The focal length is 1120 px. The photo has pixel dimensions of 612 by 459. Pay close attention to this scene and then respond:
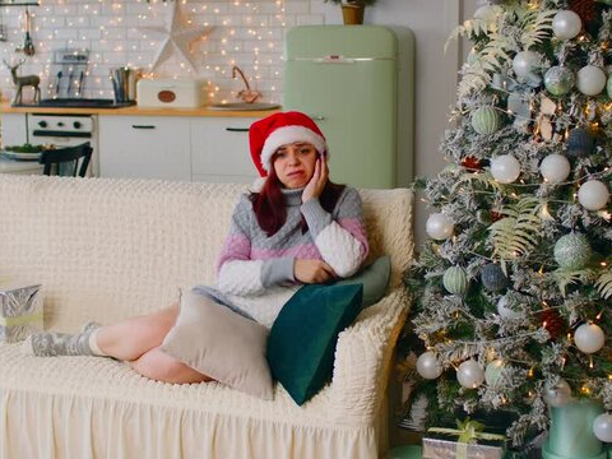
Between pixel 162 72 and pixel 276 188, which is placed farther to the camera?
pixel 162 72

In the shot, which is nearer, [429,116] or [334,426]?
[334,426]

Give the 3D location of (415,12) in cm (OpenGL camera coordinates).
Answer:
(64, 127, -653)

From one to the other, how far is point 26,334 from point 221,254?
2.42ft

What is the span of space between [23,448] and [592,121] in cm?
181

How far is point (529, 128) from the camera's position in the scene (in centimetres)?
300

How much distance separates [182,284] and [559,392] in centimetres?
128

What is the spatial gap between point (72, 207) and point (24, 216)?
0.59 feet

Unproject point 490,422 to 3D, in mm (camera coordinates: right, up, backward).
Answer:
(539, -565, -3280)

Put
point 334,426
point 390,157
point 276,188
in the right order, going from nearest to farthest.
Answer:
point 334,426 → point 276,188 → point 390,157

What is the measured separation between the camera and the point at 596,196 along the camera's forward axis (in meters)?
2.85

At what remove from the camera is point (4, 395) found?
3.16m

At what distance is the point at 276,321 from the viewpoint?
305 centimetres

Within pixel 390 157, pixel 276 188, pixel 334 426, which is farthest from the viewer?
pixel 390 157

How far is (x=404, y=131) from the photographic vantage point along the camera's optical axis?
6.50m

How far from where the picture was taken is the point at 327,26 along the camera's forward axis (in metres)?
6.10

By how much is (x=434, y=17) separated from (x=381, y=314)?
3.77 metres

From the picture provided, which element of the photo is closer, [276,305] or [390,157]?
[276,305]

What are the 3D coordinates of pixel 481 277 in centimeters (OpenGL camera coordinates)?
(48, -13, -308)

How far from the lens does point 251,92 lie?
6858 mm

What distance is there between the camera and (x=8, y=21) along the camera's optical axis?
24.2ft

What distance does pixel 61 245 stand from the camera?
3.74m

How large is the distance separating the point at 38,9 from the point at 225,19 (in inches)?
51.4
